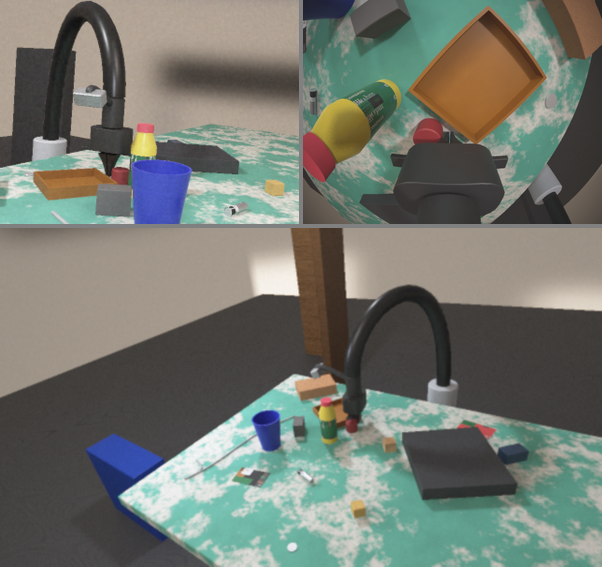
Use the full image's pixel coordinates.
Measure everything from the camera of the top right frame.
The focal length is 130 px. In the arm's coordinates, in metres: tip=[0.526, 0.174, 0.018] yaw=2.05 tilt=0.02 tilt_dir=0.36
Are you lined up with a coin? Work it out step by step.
Coin: pixel (551, 100)
Where the gripper would land: (449, 132)
Offset right in the image ≈ 0.146 m
Offset up in the image ≈ 0.054 m
Image right, in the arm's axes = (cos(yaw), sin(yaw)) = (cos(2.05), sin(2.05)) = (-0.461, 0.887)
Image up, in the arm's axes = (-sin(yaw), cos(yaw)) = (-0.887, -0.461)
Move = offset right × image right + offset up × image up = 0.146 × (-0.461, 0.887) + 0.054 × (-0.887, -0.461) = (-0.115, 0.105) m
Goal = tip + move = (0.526, 0.174) + (-0.115, 0.105) = (0.411, 0.279) m
Length of the move = √((-0.115)² + 0.105²) = 0.156 m
Lined up (within 0.02 m)? 0.156 ≥ 0.02, so no
